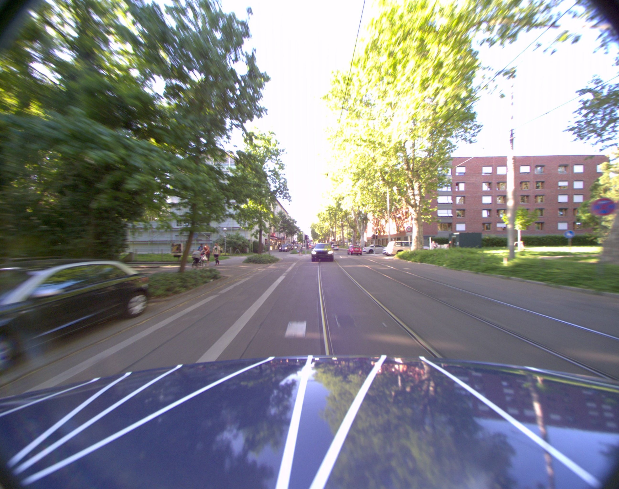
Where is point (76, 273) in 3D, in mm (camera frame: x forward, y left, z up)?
(4038, 4361, -499)

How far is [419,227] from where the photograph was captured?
2231 centimetres

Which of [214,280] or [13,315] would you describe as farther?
[214,280]

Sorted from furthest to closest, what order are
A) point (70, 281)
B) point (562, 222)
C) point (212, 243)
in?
point (562, 222) > point (212, 243) > point (70, 281)

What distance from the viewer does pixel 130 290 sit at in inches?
197

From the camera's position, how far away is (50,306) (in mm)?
3311

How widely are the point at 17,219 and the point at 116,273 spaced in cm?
884

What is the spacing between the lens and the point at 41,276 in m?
3.66

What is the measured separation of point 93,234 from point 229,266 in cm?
813

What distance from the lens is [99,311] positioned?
4205 millimetres

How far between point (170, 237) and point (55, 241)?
1146 inches

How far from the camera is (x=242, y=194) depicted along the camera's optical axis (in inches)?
393

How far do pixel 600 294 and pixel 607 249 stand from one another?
2.71m

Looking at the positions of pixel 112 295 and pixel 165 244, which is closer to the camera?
pixel 112 295

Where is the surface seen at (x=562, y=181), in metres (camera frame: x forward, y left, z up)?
(48.23, -55.90, 14.42)

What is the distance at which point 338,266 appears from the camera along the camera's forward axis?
16.0 m

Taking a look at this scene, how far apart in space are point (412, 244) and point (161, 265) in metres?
26.3

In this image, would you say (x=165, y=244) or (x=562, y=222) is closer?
(x=165, y=244)

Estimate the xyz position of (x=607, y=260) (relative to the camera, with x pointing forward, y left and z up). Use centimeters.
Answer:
(786, -1075, -48)

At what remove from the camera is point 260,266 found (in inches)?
692

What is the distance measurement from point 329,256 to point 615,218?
15394mm

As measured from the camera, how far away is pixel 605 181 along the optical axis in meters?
29.8

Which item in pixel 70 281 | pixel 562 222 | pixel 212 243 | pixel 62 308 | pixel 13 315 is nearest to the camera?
pixel 13 315
